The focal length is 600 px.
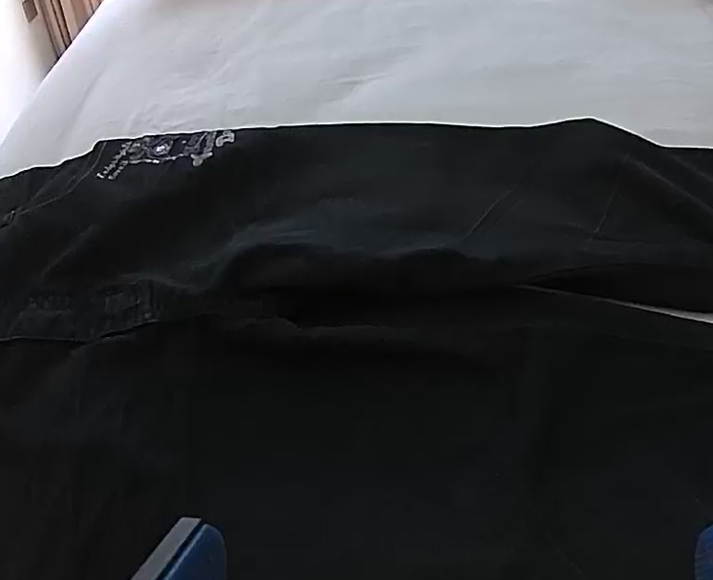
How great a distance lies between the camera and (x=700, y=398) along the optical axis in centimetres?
29.5

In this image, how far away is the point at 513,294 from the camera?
346 millimetres

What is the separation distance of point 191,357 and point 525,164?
0.280 m

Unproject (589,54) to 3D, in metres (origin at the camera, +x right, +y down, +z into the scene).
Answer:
(0.263, -0.285, 0.630)

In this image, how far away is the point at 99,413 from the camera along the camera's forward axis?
0.325 meters

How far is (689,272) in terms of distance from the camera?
0.358 meters

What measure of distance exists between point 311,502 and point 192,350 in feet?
0.396

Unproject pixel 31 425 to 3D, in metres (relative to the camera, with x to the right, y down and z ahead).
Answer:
(-0.207, 0.077, 0.329)

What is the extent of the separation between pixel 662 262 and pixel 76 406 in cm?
38.7

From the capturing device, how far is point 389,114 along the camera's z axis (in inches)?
21.77

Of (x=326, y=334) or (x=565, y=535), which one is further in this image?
(x=326, y=334)

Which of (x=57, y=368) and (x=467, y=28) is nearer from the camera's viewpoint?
(x=57, y=368)

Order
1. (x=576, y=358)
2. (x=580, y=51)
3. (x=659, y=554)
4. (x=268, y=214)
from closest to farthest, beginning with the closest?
(x=659, y=554) → (x=576, y=358) → (x=268, y=214) → (x=580, y=51)

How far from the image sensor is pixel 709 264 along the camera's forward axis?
14.24 inches

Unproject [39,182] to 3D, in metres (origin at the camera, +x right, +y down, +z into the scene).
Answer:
(-0.301, -0.105, 0.501)

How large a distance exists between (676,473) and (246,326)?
25.3cm

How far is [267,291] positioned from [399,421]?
119mm

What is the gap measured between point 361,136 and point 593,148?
189mm

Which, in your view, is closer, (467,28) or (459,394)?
(459,394)

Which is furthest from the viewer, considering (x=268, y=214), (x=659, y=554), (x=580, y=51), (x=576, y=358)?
(x=580, y=51)

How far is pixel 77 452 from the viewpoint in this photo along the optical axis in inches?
12.32

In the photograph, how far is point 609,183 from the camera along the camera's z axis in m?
0.427

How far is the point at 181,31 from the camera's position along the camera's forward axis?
0.777 m
